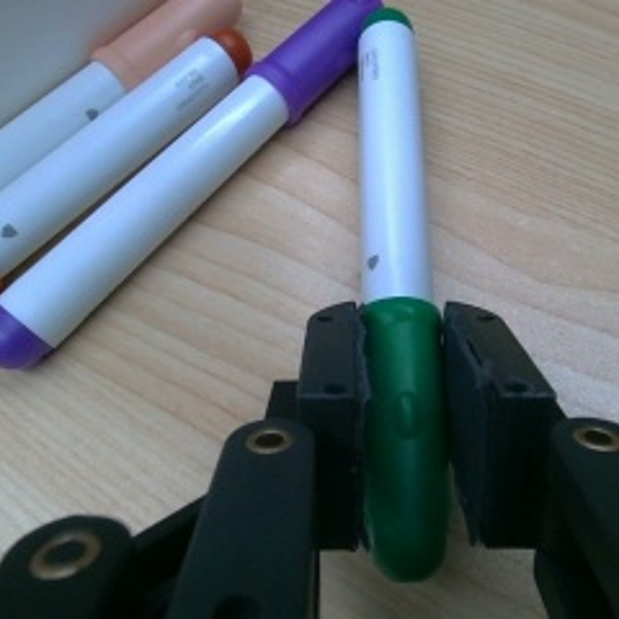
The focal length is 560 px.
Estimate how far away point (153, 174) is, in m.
0.130
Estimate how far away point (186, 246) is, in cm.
13.7
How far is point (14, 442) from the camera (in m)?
0.116
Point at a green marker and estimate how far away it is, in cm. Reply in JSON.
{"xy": [395, 194], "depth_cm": 10.9}
